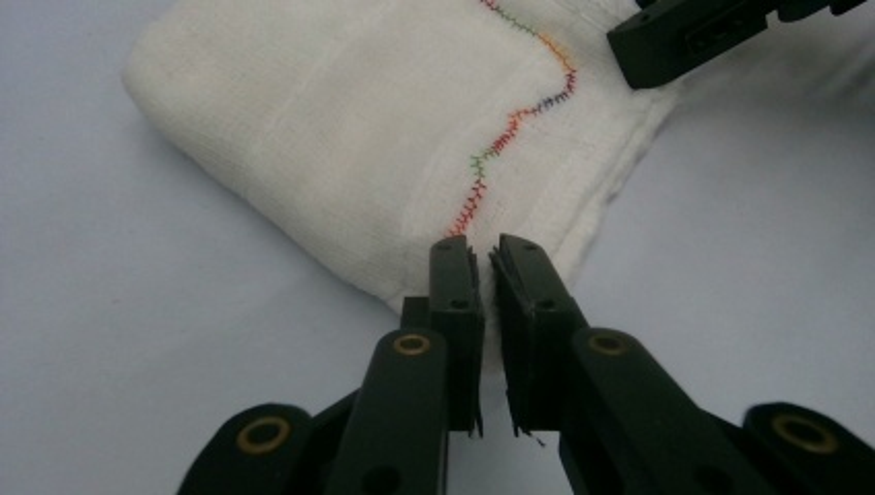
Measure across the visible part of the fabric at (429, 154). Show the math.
Physical size ≈ 13.3 cm
Edges: (188, 154), (640, 154)
Size in the image = 640 - 188 = 452 px
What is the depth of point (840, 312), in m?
0.139
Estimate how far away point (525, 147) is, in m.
0.115
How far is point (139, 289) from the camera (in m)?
0.114
